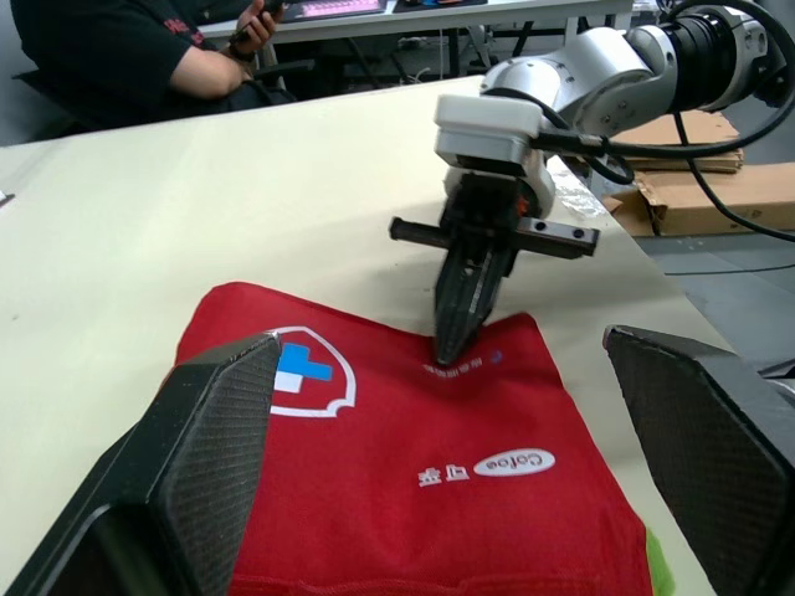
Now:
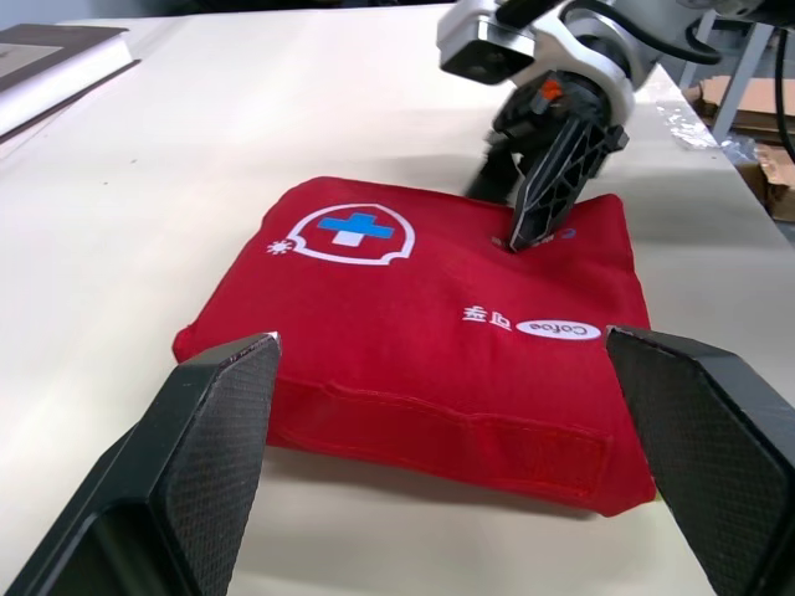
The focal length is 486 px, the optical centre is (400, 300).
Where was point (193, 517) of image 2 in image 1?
on the gripper
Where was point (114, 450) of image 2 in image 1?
on the gripper
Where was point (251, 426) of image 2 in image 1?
on the gripper
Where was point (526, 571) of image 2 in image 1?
out of view
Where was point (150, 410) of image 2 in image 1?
on the gripper
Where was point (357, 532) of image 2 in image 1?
out of view
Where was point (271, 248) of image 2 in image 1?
hidden
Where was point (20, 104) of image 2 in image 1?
out of view
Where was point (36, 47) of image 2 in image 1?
out of view
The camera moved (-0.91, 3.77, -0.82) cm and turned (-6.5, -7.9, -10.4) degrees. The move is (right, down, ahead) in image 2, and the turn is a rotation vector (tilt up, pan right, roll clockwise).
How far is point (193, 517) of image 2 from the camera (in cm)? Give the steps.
Same point in image 1: it moves with the camera, so can't triangulate
Estimated depth ≈ 6.2 cm
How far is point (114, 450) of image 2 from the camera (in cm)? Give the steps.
Same point in image 1: it moves with the camera, so can't triangulate
Estimated depth ≈ 6.2 cm
